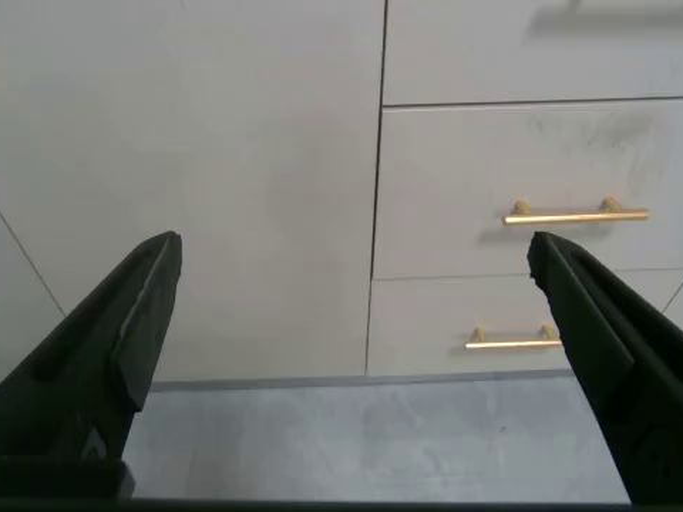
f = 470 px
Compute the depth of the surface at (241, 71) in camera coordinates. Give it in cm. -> 42.0 centimetres
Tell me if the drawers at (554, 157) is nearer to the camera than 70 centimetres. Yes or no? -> yes
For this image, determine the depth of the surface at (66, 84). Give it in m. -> 0.433 metres
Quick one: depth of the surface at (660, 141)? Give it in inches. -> 18.1 inches
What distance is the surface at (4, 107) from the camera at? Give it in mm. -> 450 millimetres
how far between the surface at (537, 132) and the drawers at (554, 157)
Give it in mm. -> 36 millimetres
